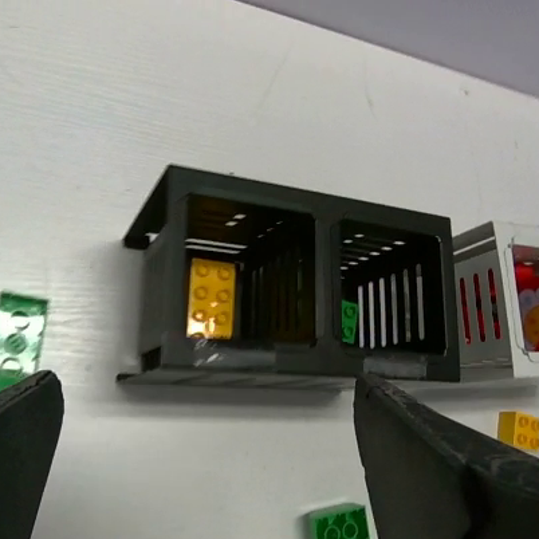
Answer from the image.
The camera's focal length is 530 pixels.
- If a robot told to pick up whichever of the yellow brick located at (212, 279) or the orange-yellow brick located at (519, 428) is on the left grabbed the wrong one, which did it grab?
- the orange-yellow brick
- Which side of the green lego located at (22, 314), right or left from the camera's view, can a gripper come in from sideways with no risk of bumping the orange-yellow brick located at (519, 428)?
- left
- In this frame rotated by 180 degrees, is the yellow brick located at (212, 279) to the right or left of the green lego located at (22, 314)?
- left
